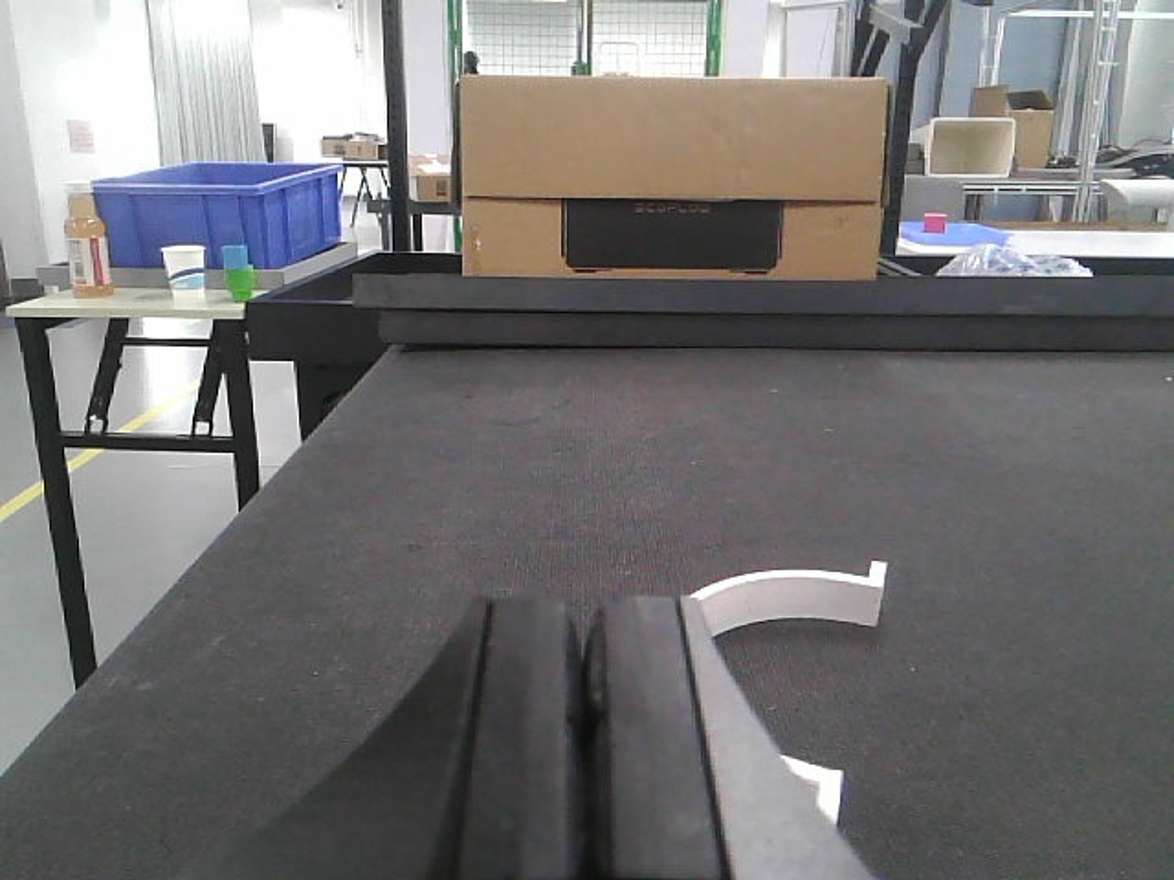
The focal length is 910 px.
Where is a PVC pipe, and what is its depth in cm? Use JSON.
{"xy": [793, 598], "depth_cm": 46.1}
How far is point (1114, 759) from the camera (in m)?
0.360
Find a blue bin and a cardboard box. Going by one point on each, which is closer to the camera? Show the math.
Blue bin: pixel (211, 208), depth ≈ 158.5 cm
Cardboard box: pixel (672, 175), depth ≈ 99.4 cm
Comparison: 99.4 < 158.5
Closer to the camera: cardboard box
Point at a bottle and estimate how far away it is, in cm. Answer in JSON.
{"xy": [87, 241], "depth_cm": 147.6}
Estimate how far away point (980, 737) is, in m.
0.374
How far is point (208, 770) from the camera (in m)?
0.360
